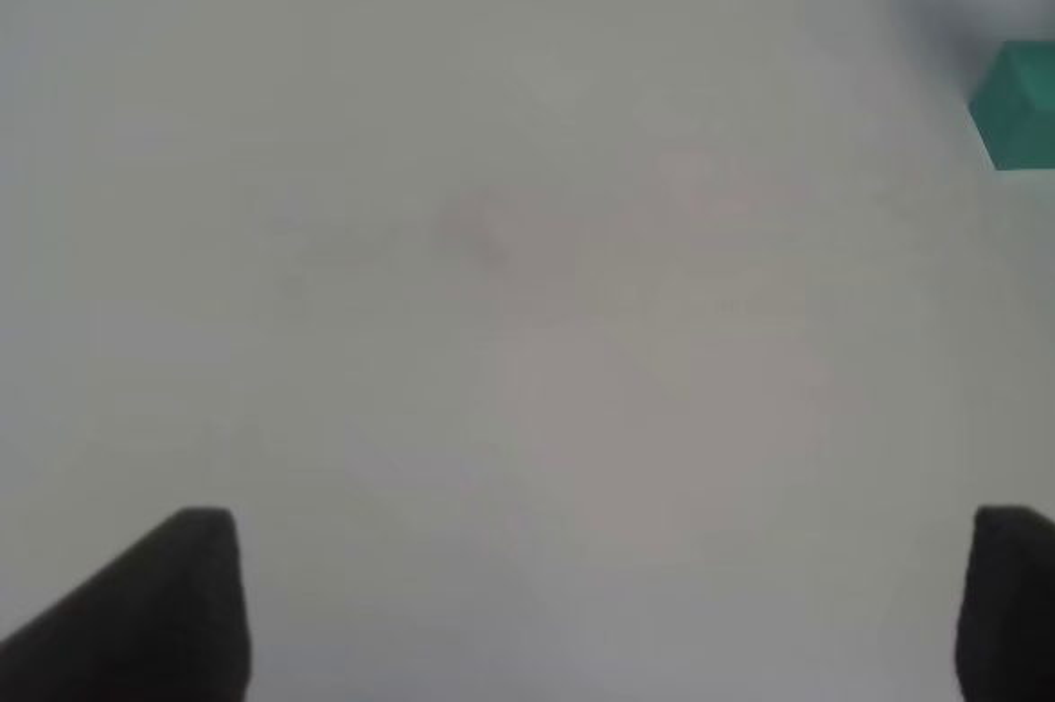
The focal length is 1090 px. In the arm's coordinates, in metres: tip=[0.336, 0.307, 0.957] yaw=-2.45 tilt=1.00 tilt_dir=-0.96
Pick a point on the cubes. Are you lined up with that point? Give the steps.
Cubes: pixel (1043, 105)
Going straight down, the gripper lands: below the picture
Gap right in the picture: about 0.214 m
Gap up in the picture: about 0.266 m
Picture right, in the arm's axes = (cos(yaw), sin(yaw)) = (cos(-2.45), sin(-2.45)) = (-0.770, -0.638)
Picture up, in the arm's axes = (-sin(yaw), cos(yaw)) = (0.638, -0.770)
Move = gap right * picture right + gap up * picture up = 0.214 * (-0.770, -0.638) + 0.266 * (0.638, -0.770) = (0.005, -0.341) m
Target = tip + move = (0.336, 0.307) + (0.005, -0.341) = (0.341, -0.034) m
Length of the move = sqrt(0.005^2 + (-0.341)^2) = 0.341 m
Lined up (within 0.02 m)? 0.341 >= 0.02, so no
